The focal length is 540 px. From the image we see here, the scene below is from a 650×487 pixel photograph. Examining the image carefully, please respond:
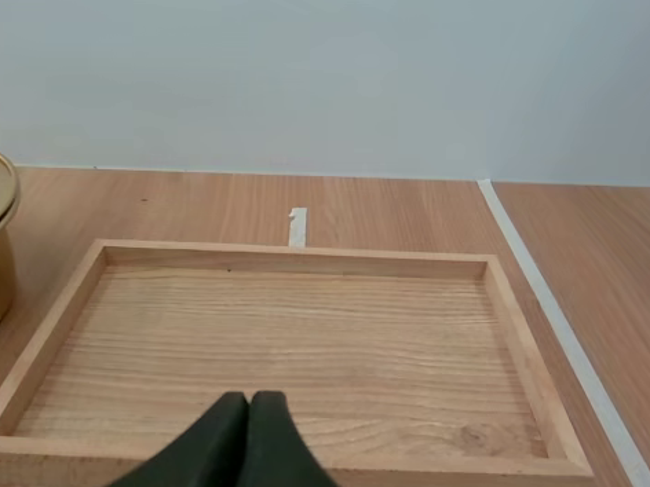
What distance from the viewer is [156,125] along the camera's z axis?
17.83 inches

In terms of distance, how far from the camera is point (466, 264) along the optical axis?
0.338 m

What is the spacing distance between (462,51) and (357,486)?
337 mm

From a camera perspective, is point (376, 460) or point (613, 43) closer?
point (376, 460)

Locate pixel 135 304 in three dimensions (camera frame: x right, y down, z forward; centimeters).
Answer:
(-11.2, 3.6, 31.1)

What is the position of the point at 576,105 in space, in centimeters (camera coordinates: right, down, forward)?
(20.6, -11.3, 44.6)

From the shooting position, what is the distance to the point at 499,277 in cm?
32.4

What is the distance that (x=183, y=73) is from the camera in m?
0.429

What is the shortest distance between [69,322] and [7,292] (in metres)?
0.050

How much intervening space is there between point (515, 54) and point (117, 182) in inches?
13.40

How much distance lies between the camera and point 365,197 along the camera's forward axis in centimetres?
45.0

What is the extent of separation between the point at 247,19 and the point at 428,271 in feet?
0.767

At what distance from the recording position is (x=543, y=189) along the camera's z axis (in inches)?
18.58

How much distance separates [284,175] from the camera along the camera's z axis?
18.73 inches

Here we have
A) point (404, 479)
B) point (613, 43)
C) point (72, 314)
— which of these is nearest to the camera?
point (404, 479)

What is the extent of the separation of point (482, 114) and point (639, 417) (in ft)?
0.881

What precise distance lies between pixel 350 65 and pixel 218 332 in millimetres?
244

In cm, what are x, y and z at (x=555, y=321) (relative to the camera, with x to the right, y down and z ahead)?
(14.0, 4.8, 32.5)

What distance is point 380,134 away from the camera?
45.8cm

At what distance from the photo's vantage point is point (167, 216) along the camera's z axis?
413mm

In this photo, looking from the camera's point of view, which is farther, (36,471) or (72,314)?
(72,314)

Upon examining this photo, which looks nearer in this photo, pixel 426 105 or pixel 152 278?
pixel 152 278

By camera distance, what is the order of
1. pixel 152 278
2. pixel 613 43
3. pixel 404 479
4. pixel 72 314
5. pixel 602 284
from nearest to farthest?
pixel 404 479, pixel 72 314, pixel 152 278, pixel 602 284, pixel 613 43
